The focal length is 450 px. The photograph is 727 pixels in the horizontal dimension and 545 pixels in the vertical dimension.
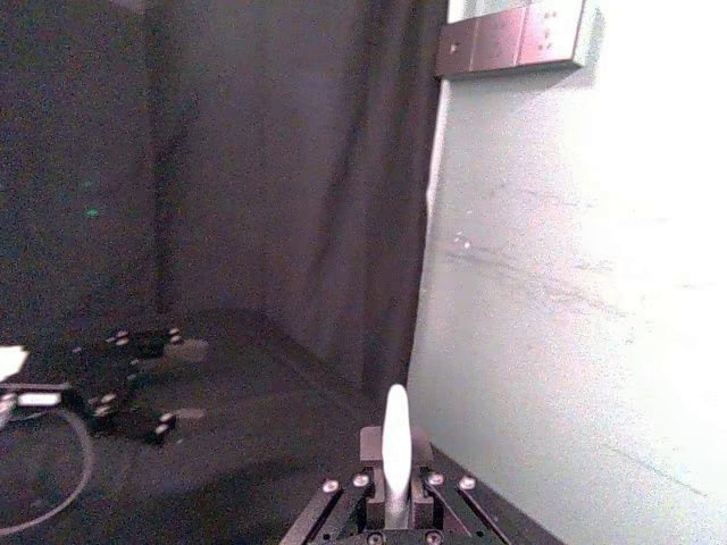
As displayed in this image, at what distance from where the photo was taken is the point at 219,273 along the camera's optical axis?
0.838 metres

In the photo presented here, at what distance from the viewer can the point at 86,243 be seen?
0.714m

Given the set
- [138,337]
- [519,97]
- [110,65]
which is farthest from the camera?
[519,97]

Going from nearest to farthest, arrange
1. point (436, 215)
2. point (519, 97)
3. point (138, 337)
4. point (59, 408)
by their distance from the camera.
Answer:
point (59, 408) < point (138, 337) < point (519, 97) < point (436, 215)

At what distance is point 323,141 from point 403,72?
193 mm

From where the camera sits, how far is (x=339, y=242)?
34.52 inches

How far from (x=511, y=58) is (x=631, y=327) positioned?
1.439 ft

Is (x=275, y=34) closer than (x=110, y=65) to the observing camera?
No

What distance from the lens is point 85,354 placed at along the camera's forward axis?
1.159 feet

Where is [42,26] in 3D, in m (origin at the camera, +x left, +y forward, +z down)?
(0.439, 0.609, -0.339)

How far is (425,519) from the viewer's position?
12.7 centimetres

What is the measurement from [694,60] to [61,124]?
2.804 ft

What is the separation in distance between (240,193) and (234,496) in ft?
1.781

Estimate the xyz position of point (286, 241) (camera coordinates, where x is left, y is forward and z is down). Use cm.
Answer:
(14.5, 85.7, -6.2)

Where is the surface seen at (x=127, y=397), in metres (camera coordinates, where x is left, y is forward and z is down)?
(0.177, 0.334, 0.094)

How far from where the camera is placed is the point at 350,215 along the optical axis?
0.866 meters

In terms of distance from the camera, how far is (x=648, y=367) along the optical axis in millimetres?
598

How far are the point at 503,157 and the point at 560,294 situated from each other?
0.813 ft

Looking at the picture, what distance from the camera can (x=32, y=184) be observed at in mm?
655

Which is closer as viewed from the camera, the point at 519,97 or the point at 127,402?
the point at 127,402

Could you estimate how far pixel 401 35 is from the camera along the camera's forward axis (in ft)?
2.614

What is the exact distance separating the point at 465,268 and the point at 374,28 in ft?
1.505
